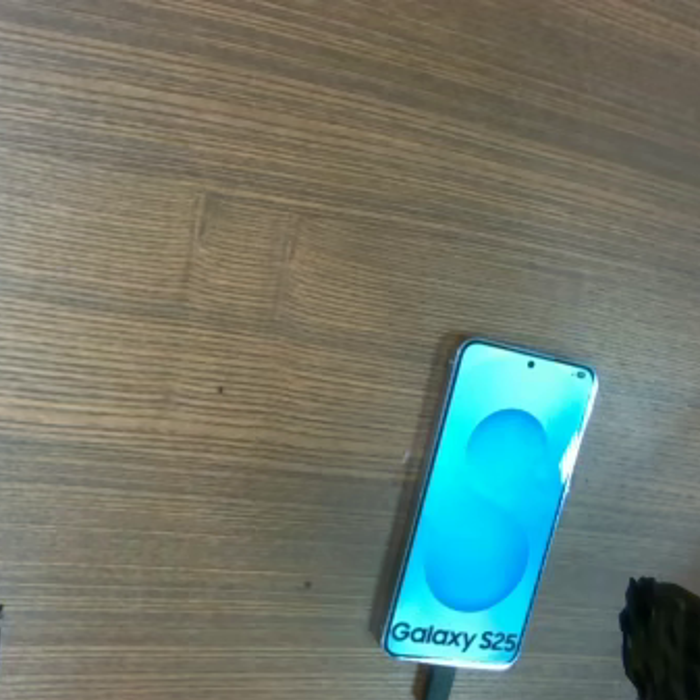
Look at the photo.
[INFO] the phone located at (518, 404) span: 14.7 cm
